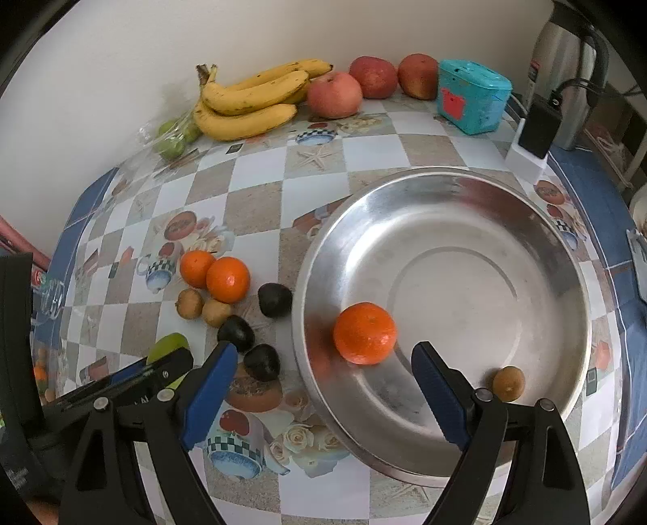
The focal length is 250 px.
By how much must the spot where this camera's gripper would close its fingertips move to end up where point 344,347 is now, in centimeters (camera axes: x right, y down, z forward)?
(1.2, 0.5, 1.5)

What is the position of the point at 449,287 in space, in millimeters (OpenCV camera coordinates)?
(96, 8, 171)

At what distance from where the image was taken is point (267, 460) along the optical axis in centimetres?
14.2

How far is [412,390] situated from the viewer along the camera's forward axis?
147 mm

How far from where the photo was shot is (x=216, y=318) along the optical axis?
17.7 cm

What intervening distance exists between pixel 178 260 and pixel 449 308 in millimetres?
257

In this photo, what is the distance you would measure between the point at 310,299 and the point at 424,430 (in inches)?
4.70

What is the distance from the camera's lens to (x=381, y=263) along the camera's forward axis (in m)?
0.187

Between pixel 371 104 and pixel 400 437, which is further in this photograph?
pixel 371 104

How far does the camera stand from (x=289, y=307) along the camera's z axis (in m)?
0.179

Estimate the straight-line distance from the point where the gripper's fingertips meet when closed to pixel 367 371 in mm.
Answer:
49

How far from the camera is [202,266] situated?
0.610 ft

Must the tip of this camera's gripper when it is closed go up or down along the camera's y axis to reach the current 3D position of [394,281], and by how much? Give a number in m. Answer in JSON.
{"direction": "up", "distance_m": 0.034}

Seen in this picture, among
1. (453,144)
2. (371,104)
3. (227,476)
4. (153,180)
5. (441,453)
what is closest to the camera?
(441,453)

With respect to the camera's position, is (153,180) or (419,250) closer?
(419,250)

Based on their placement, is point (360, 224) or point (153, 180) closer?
point (360, 224)

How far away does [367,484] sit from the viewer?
12.4 centimetres

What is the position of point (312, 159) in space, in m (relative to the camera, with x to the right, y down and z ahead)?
(-0.011, -0.129, 0.248)

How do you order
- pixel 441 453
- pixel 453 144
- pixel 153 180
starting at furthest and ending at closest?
pixel 153 180 → pixel 453 144 → pixel 441 453

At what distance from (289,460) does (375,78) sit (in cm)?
43.0

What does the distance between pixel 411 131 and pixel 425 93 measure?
0.344ft

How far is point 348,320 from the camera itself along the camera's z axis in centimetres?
14.7

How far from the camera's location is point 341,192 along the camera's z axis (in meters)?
0.222

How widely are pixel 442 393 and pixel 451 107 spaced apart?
0.317 meters

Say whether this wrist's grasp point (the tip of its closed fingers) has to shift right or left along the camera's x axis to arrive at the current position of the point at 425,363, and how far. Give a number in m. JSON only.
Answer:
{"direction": "right", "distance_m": 0.042}

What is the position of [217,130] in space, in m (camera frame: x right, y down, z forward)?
(-0.148, -0.208, 0.283)
